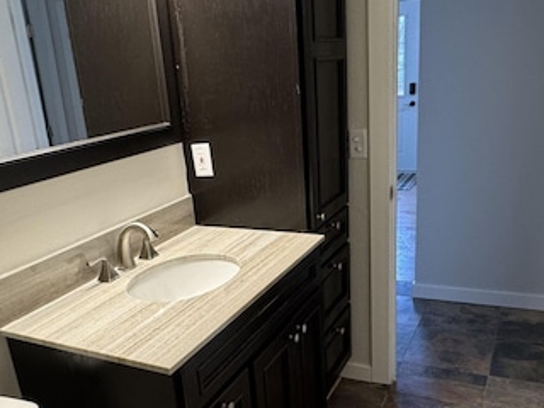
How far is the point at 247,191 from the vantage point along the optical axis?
6.32ft

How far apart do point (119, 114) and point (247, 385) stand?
36.1 inches

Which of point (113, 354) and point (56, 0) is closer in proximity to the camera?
point (113, 354)

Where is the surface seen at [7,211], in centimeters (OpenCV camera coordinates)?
(-67, 2, 134)

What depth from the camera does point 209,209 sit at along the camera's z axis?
2.01 m

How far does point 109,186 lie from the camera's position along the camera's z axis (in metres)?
1.66

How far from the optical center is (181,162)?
77.5 inches

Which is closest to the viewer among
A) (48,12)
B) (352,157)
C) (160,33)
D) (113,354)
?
(113,354)

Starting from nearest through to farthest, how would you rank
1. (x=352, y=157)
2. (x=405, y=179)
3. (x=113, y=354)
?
(x=113, y=354)
(x=352, y=157)
(x=405, y=179)

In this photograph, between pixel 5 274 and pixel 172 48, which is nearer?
pixel 5 274

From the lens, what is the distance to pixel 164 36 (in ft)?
6.08

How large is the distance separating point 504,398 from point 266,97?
1.59 m

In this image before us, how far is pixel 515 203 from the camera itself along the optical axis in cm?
291

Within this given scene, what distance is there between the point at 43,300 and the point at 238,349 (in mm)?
553

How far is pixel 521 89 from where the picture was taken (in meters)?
2.79

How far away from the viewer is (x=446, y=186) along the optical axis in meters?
3.05

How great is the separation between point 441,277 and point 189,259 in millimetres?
1964

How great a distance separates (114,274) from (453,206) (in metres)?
2.11

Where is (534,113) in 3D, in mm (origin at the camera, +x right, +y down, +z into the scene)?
(1297, -435, 2785)

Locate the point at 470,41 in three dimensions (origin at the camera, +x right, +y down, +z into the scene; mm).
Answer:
(986, -796, 2844)

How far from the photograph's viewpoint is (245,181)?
6.29 ft

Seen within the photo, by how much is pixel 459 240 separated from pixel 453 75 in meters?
0.90
